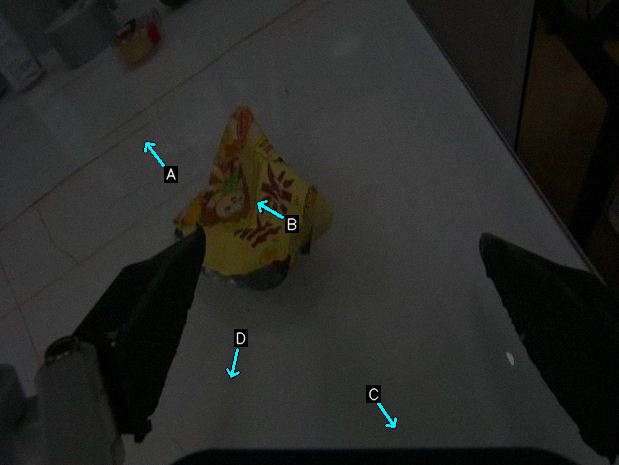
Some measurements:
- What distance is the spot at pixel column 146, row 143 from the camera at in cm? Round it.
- 30 cm.
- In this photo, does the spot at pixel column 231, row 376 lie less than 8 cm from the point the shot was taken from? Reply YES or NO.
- NO.
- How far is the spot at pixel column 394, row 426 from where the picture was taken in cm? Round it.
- 12 cm.
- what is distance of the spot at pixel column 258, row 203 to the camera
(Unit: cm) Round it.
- 16 cm.
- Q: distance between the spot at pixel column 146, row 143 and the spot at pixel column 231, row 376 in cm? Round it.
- 23 cm.
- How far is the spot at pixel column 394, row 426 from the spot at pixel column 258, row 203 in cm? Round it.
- 10 cm.
